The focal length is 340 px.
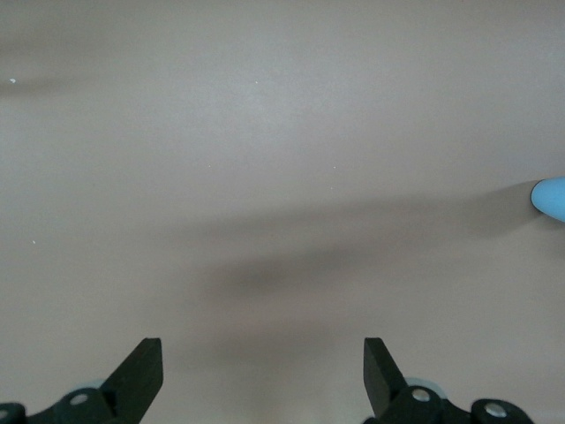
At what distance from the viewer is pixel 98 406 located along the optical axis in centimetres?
10.2

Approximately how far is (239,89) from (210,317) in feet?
1.238

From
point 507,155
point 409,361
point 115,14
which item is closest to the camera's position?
point 115,14

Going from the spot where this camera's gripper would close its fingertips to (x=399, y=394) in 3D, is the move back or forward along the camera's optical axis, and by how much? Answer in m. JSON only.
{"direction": "back", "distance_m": 0.055}

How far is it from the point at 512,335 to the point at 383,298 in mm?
257

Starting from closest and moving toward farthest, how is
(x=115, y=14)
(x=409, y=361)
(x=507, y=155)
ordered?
1. (x=115, y=14)
2. (x=507, y=155)
3. (x=409, y=361)

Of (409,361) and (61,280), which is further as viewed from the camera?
(409,361)

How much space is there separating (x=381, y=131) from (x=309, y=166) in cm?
12.5

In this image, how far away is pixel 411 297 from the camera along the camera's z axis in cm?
59.5

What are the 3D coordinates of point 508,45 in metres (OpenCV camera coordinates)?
(0.336, -0.257, 0.511)

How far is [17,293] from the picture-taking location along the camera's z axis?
1.860 feet

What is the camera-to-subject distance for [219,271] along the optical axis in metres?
0.572

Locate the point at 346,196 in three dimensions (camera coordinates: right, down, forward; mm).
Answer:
(99, -31, 552)

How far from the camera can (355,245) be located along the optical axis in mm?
571

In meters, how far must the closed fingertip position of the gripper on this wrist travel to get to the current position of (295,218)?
0.398

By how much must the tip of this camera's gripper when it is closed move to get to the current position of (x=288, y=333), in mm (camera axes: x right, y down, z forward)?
(16, 145, 437)

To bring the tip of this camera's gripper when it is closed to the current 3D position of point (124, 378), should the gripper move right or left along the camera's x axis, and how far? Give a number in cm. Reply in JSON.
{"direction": "left", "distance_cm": 4.6}

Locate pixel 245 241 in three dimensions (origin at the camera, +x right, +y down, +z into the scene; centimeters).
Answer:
(-6.5, 4.2, 56.2)

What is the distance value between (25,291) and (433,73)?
2.440ft

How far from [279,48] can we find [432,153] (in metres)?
0.286

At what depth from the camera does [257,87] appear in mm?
511

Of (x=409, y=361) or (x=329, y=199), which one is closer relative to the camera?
(x=329, y=199)

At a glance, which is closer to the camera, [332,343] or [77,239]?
[77,239]

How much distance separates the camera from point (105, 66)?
49.6cm

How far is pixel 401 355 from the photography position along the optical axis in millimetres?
619

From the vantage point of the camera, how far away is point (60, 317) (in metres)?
0.579

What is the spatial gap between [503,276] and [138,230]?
0.626 meters
